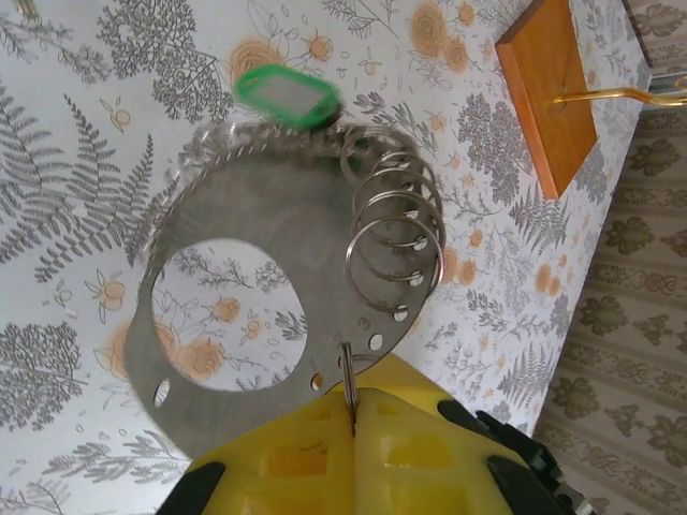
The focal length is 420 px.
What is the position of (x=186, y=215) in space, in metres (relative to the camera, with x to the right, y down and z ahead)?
(-0.102, -0.027, 0.264)

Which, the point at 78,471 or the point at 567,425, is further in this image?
the point at 567,425

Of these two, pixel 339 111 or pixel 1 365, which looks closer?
pixel 1 365

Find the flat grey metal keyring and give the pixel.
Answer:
[284, 209]

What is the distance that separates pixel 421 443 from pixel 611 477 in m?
0.697

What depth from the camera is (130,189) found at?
24.2 centimetres

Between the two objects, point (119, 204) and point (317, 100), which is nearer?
point (119, 204)

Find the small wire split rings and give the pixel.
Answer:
(392, 243)

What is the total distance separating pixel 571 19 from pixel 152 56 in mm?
459

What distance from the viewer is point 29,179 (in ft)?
0.698

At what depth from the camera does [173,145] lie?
0.827 feet

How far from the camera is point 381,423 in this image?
0.244 ft

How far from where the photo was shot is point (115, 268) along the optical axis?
0.802ft

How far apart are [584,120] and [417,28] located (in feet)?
0.988

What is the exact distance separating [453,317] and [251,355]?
23.9cm

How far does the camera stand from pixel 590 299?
2.271ft

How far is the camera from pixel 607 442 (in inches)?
24.05

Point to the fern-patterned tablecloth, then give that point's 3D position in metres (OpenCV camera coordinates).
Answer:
(66,215), at (-0.153, -0.023, 0.225)

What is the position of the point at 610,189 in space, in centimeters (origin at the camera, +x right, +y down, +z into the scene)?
(41.7, -10.9, 65.7)

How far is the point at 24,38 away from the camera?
7.95 inches
